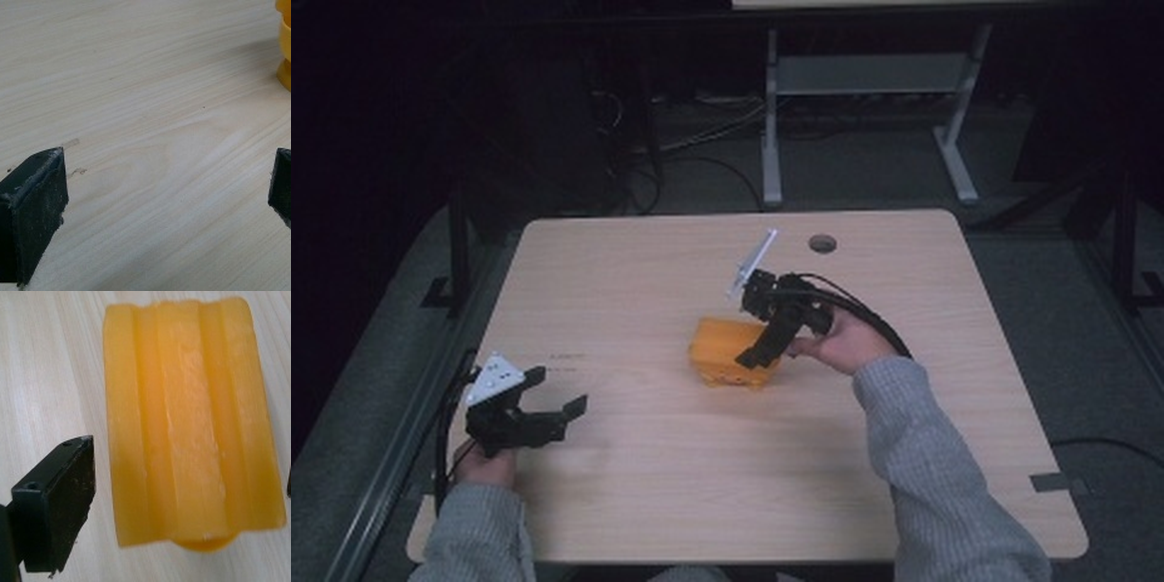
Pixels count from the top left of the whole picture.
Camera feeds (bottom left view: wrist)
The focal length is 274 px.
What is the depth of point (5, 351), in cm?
21.1
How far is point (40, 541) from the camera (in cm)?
6.7
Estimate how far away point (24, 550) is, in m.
0.068
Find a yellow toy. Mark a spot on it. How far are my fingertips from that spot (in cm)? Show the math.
Where the fingertips would meet: pixel (186, 447), depth ≈ 11.2 cm
Yellow toy: pixel (191, 418), depth ≈ 11.6 cm
Ahead = object depth − fingertip depth = 11.6 − 11.2 = 0.4 cm
Right of the fingertips ≈ 0.2 cm
Down from the fingertips ≈ -1.2 cm
Straight-line distance = √(ahead² + right² + down²) = √(0.4² + 0.2² + (-1.2)²) = 1.3 cm
